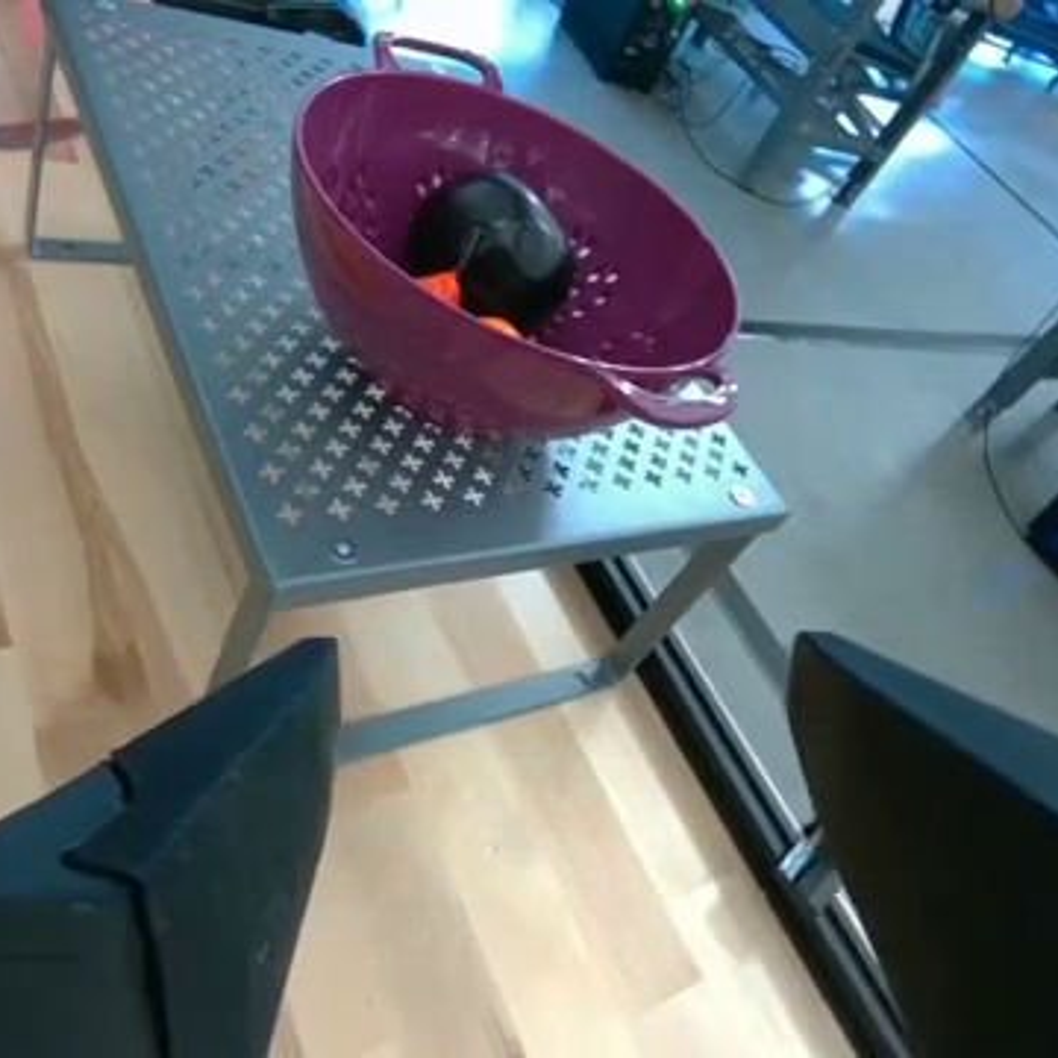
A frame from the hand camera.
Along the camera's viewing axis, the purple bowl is 255mm out.
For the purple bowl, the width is 149mm.
